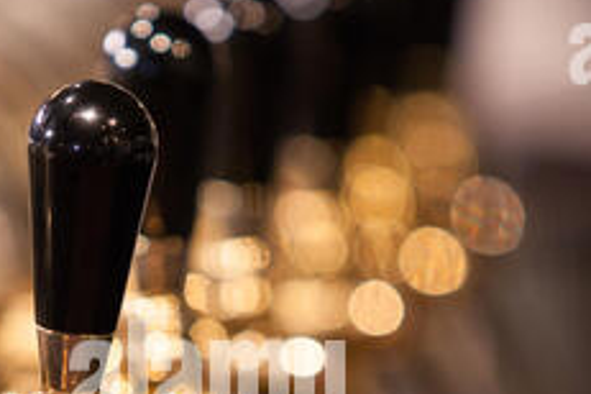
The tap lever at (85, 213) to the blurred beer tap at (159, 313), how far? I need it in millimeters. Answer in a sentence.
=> From the tap lever at (85, 213) to the blurred beer tap at (159, 313) it is 167 mm.
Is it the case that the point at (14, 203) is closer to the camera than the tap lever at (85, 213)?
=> No
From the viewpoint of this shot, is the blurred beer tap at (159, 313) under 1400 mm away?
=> Yes
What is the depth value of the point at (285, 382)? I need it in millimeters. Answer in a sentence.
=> The estimated depth of the point at (285, 382) from the camera is 815 mm.
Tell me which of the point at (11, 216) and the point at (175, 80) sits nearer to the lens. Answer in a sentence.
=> Measured from the camera, the closer of the point at (11, 216) and the point at (175, 80) is the point at (175, 80).
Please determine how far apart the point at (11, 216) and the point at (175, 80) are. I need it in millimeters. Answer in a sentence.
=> Taking depth into account, the point at (11, 216) and the point at (175, 80) are 159 mm apart.
